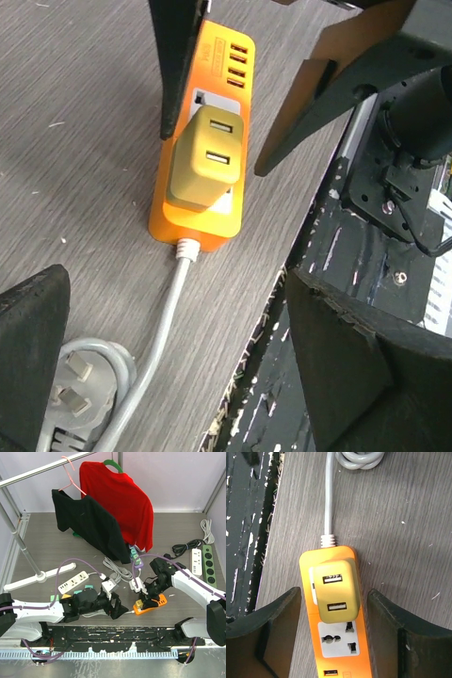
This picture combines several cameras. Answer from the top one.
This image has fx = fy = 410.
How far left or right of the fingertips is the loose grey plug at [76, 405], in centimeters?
4.4 left
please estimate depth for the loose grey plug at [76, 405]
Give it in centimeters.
17.8
